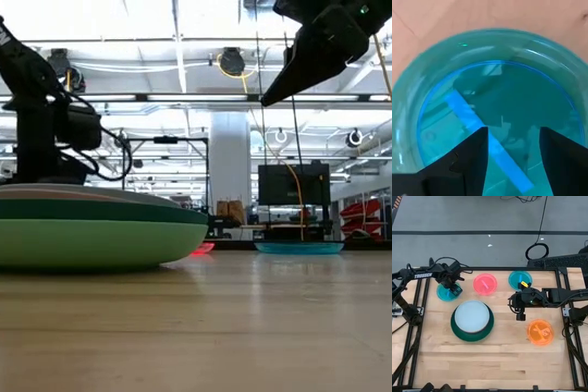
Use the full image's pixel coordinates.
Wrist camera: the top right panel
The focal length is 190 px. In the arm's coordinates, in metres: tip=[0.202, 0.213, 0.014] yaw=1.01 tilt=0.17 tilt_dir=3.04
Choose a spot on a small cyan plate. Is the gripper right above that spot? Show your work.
Small cyan plate: at (501, 98)
Where the gripper would land: (514, 127)
Gap right in the picture: about -0.008 m
Gap up in the picture: about 0.021 m
Picture right, in the arm's axes = (cos(yaw), sin(yaw)) = (cos(1.01), sin(1.01)) = (0.532, 0.847)
Picture up, in the arm's axes = (-sin(yaw), cos(yaw)) = (-0.847, 0.532)
Move = gap right * picture right + gap up * picture up = -0.008 * (0.532, 0.847) + 0.021 * (-0.847, 0.532) = (-0.022, 0.004) m
New position = tip + move = (0.202, 0.213) + (-0.022, 0.004) = (0.180, 0.217) m
Distance to move = sqrt((-0.022)^2 + 0.004^2) = 0.022 m
Lined up (within 0.02 m)? 0.022 >= 0.02, so no
